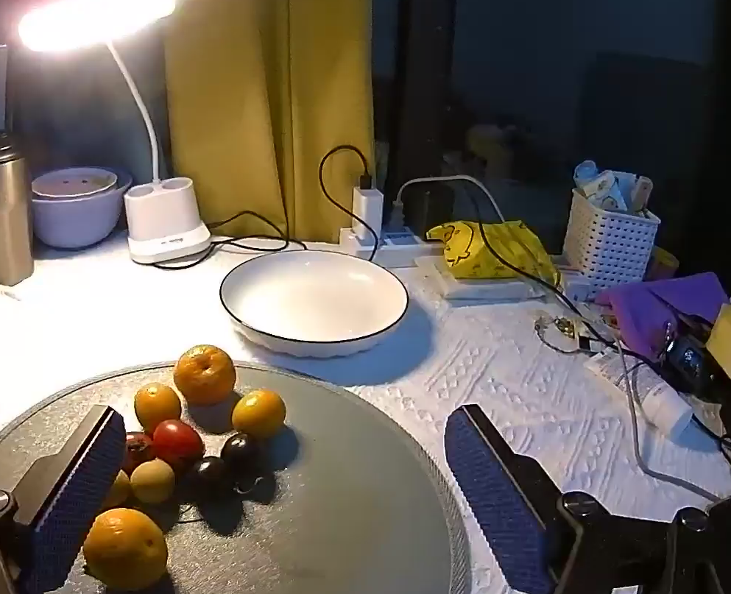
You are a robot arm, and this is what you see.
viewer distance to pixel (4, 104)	17.1 in
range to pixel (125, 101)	19.2 in
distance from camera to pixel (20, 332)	13.2 in
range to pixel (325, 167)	21.5 in
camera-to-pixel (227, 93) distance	18.8 in
